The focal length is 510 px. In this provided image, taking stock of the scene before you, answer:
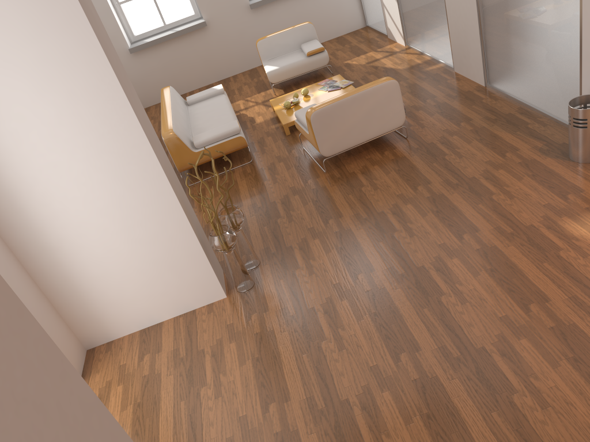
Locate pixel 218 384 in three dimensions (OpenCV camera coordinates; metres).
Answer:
(-0.47, 1.01, 3.17)

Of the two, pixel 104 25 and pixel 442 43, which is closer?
pixel 442 43

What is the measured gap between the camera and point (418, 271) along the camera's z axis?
3462 millimetres

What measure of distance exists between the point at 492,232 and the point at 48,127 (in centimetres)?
295

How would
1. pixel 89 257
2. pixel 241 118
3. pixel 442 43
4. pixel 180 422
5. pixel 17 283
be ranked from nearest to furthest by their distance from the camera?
pixel 180 422 < pixel 17 283 < pixel 89 257 < pixel 442 43 < pixel 241 118

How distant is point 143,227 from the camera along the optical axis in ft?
11.3

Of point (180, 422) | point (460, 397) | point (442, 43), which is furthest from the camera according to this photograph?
point (442, 43)

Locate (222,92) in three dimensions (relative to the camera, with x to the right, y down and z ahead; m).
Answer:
(-0.99, -1.76, 6.97)

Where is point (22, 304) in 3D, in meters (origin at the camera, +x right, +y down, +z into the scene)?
(-0.61, 0.19, 1.14)

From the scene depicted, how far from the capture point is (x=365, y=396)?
278 cm

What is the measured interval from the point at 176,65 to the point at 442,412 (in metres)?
7.59

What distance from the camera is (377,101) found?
475 cm

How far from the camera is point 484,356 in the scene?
276 centimetres

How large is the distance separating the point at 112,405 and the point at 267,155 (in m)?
3.25

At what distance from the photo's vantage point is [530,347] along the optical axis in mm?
2723

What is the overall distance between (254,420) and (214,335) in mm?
830

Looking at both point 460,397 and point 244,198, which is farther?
point 244,198

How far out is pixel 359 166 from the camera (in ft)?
16.1

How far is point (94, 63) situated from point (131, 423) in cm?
214

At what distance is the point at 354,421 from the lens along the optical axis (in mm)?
2673

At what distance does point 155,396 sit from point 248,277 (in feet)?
3.45

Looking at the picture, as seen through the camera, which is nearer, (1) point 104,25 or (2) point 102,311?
(2) point 102,311

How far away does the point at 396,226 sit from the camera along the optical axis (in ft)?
13.0
